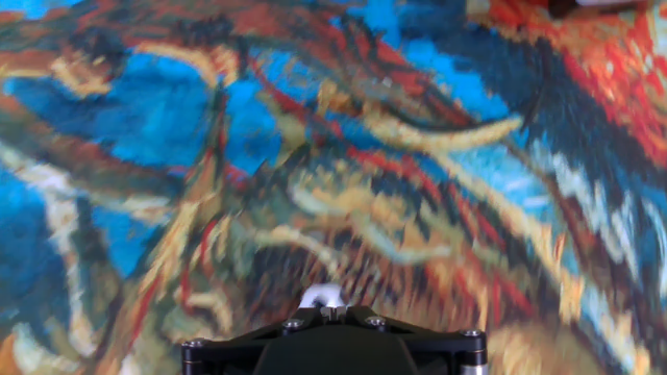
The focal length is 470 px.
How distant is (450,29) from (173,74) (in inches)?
7.40

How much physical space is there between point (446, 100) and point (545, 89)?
67 millimetres

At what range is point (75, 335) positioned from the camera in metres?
0.326

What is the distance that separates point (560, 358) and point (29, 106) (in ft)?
1.319

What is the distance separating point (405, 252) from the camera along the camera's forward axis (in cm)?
32.4

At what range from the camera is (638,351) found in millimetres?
330

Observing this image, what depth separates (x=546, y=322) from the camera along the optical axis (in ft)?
1.077

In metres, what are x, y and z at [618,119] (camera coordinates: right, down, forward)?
(0.191, -0.051, 0.320)

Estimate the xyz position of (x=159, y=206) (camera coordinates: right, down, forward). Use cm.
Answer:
(-12.1, 0.8, 32.1)

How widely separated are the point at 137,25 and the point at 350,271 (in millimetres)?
219

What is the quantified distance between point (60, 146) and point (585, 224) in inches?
14.19

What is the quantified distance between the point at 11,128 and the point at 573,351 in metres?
0.414

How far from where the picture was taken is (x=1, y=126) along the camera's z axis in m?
0.317

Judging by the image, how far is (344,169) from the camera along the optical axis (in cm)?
32.1

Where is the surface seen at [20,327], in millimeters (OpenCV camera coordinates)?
(-220, 92, 325)

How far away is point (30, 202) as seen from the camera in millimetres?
320

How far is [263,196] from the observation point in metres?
0.322

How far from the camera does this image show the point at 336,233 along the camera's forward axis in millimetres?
324
